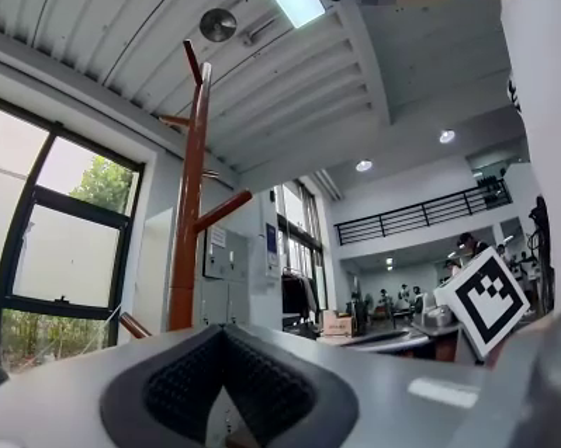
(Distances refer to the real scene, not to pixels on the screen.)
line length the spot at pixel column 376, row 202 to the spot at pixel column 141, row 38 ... 827.8 centimetres
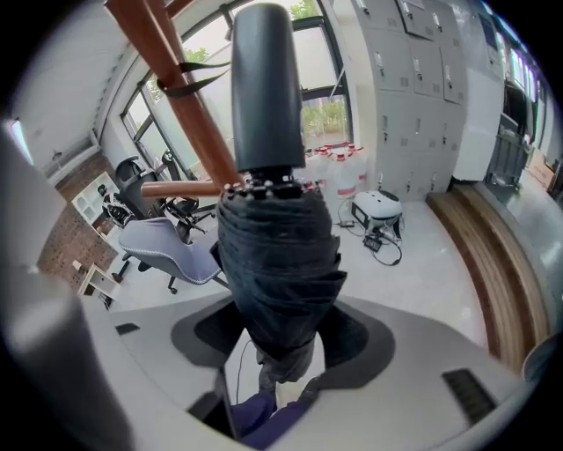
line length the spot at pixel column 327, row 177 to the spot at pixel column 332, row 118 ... 86.4 centimetres
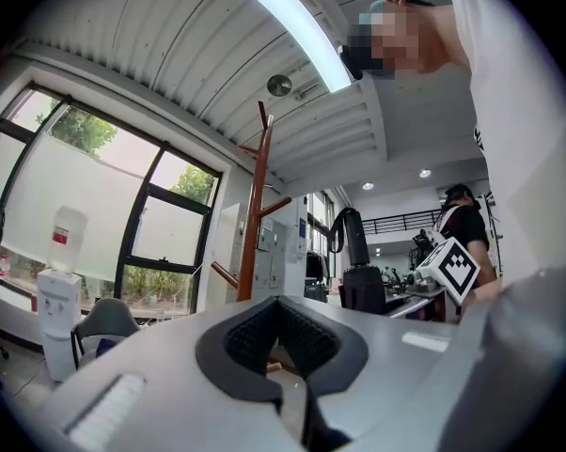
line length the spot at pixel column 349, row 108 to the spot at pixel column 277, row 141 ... 106.4 centimetres
